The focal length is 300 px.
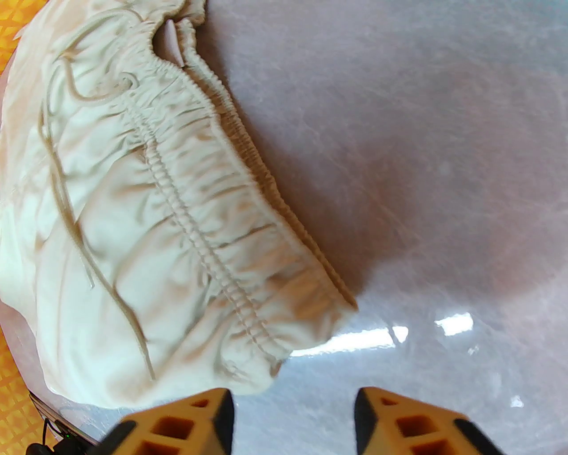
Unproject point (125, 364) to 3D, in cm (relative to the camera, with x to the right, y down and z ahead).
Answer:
(-11.1, 9.4, 16.8)

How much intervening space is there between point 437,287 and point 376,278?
1.09 inches

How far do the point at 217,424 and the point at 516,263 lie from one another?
0.424 feet

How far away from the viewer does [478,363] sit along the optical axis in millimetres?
106

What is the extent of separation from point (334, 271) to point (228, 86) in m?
0.102

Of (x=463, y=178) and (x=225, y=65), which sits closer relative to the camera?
(x=463, y=178)

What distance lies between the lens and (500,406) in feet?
0.331

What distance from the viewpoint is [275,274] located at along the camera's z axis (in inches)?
4.90

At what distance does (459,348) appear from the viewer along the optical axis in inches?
4.32

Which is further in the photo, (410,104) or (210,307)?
(210,307)

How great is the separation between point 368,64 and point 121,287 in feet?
0.586

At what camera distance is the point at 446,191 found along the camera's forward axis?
0.354ft

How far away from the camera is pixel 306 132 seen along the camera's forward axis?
125mm

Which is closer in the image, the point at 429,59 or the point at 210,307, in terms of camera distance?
the point at 429,59

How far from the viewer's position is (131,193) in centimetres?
14.6

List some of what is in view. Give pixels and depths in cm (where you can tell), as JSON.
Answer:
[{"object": "drawstring", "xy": [65, 200], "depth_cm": 17.5}, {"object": "gathered elastic band", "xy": [249, 147]}]

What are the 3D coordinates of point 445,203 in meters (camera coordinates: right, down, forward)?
(0.066, -0.010, 0.109)

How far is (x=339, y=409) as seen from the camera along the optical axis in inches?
5.21
